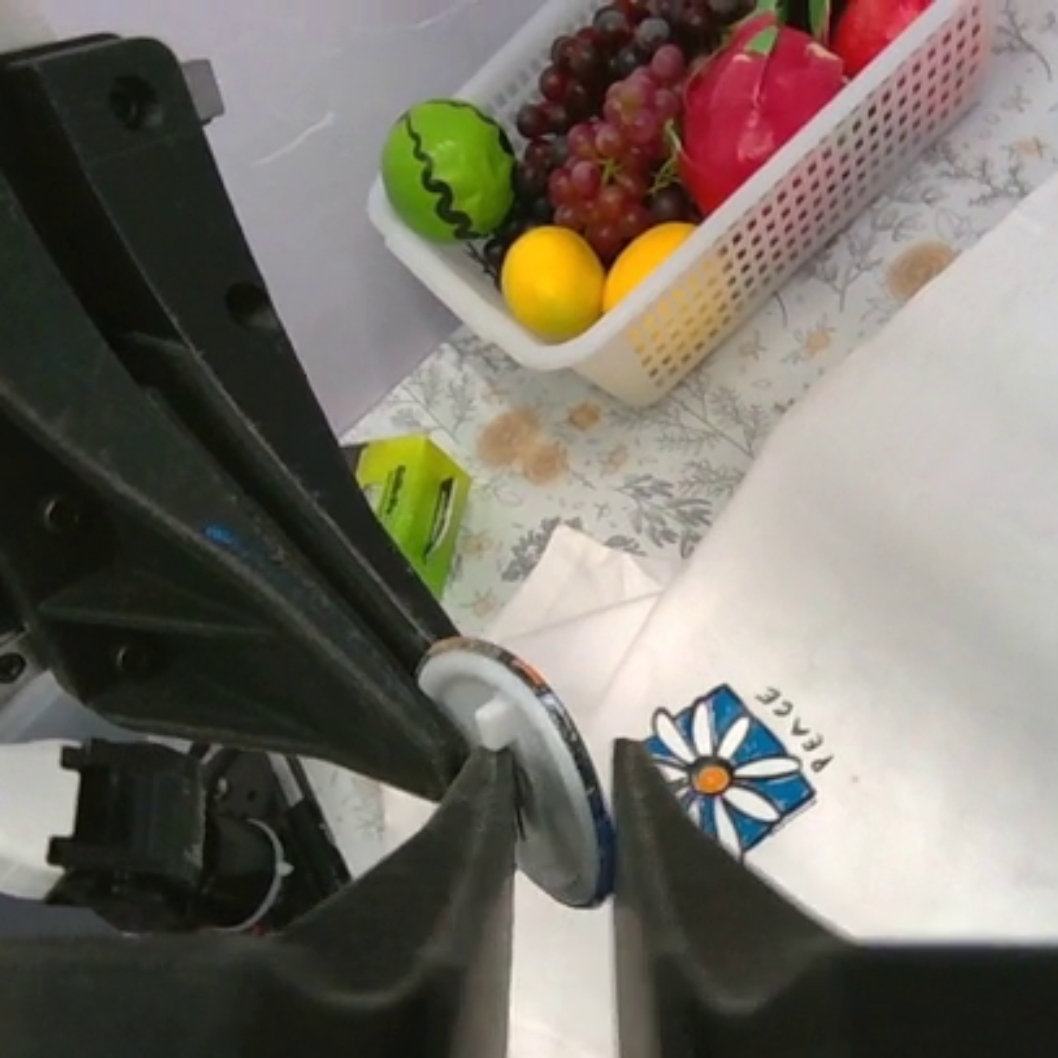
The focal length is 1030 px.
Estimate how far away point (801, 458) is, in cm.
52.9
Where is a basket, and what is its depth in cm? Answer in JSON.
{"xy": [817, 183], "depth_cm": 53.5}
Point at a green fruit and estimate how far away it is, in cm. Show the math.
Pixel: (448, 157)
Edges: (448, 100), (448, 240)
Size in the image = 240 - 100 = 140 px
True size ~ 7.7 cm
Distance = focal length * true size / size in the image = 1030 * 7.7 / 140 = 56.6 cm
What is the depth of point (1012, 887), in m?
0.414
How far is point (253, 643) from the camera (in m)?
0.161
